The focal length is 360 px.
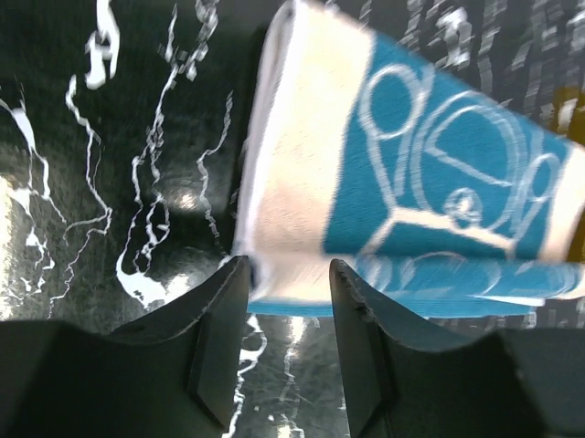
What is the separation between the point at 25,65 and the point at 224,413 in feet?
0.55

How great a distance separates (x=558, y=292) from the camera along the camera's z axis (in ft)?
1.06

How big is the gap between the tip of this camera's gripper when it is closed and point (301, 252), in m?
0.06

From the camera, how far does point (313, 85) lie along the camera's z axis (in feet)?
0.63

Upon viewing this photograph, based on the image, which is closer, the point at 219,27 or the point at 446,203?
the point at 219,27

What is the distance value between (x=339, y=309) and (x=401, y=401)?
2.69 inches

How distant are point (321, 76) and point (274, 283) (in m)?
0.12

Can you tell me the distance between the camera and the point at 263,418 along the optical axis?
0.24m

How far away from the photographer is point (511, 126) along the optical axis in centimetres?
28.5

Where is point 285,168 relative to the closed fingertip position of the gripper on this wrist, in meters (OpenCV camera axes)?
(-0.003, -0.049, 0.047)

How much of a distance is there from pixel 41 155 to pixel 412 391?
7.09 inches

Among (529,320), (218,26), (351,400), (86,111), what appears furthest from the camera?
(529,320)

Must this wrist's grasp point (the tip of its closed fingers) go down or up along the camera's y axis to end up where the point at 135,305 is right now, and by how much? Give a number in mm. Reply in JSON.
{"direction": "down", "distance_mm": 25}

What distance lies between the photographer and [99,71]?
0.550 ft

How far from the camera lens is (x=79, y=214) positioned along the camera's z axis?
0.17 metres

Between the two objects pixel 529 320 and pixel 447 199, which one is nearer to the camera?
pixel 447 199

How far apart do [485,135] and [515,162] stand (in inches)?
1.96

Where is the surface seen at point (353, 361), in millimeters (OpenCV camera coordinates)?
(17, 39, 100)

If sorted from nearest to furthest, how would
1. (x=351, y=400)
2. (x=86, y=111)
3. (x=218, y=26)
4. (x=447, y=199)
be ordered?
(x=351, y=400), (x=86, y=111), (x=218, y=26), (x=447, y=199)

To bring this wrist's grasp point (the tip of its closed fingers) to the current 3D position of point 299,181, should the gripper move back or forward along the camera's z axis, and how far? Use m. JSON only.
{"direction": "forward", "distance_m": 0.053}

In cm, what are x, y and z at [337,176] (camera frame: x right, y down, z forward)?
(2.6, -2.7, 21.3)

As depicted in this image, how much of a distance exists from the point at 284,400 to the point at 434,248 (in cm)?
15.4

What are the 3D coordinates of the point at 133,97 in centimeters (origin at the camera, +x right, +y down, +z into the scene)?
(-8.0, -6.2, 17.6)

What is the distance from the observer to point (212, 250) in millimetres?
206

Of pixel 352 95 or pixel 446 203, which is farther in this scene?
pixel 446 203

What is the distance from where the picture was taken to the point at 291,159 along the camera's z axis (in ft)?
0.65

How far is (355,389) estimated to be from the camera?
0.320ft
